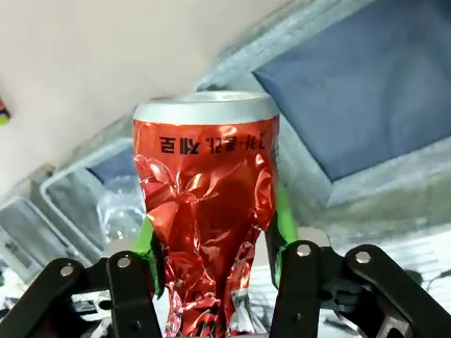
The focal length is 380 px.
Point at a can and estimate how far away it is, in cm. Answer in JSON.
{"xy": [205, 162], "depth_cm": 11.2}
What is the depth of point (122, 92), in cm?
48.5
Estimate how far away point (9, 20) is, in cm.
50.6
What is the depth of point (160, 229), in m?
0.119
